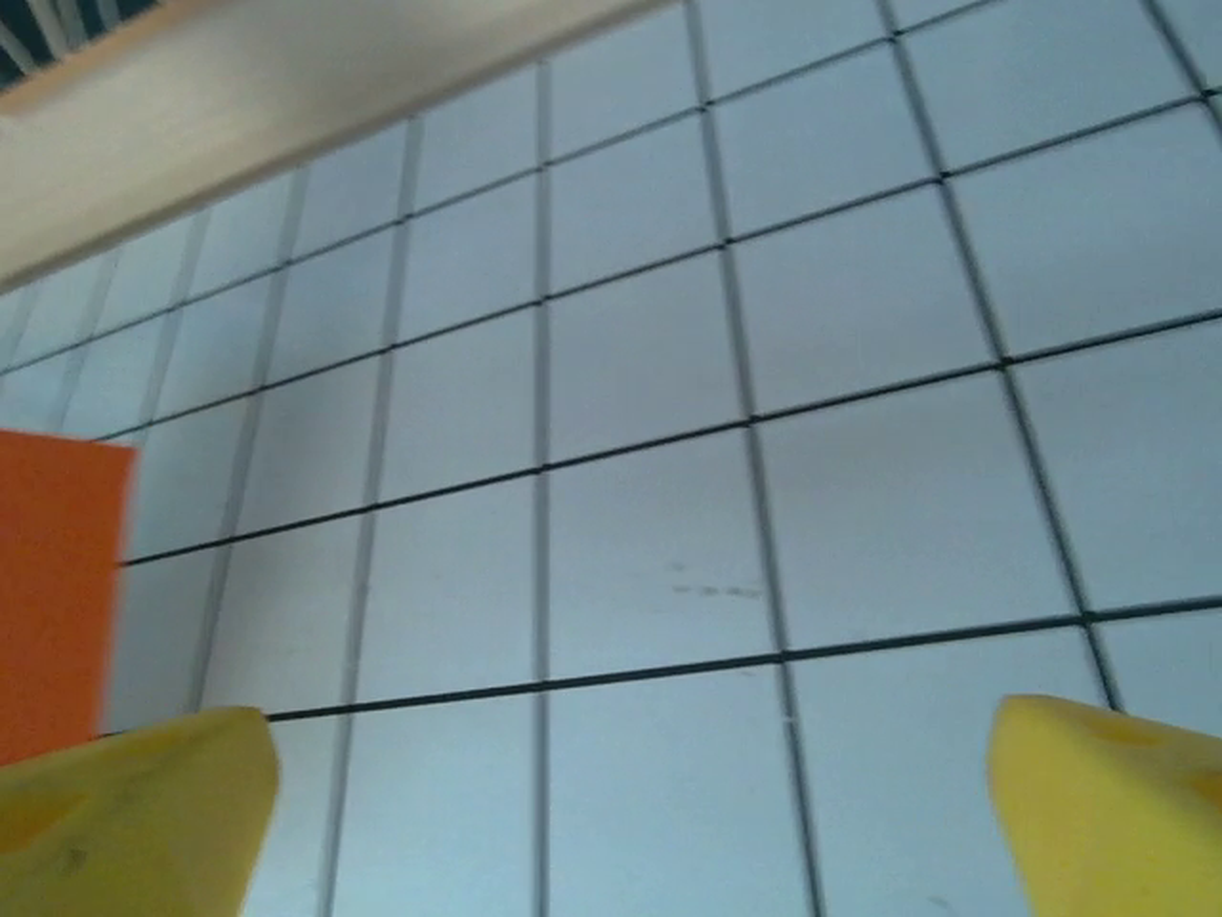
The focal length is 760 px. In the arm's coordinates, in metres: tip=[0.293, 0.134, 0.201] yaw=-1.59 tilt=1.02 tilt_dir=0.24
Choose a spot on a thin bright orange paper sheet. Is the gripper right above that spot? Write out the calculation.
Thin bright orange paper sheet: at (62, 486)
Spot straight below the gripper: (850, 829)
Error right in the image ≈ -0.202 m
Error up in the image ≈ 0.094 m
Image right, in the arm's axes = (cos(yaw), sin(yaw)) = (cos(-1.59), sin(-1.59)) = (-0.019, -1.000)
Image up, in the arm's axes = (-sin(yaw), cos(yaw)) = (1.000, -0.019)
Move = error right × image right + error up × image up = -0.202 × (-0.019, -1.000) + 0.094 × (1.000, -0.019) = (0.098, 0.200) m
Target = tip + move = (0.293, 0.134) + (0.098, 0.200) = (0.391, 0.334) m
Distance to move = √(0.098² + 0.200²) = 0.223 m
Lined up (within 0.02 m)? 0.223 ≥ 0.02, so no
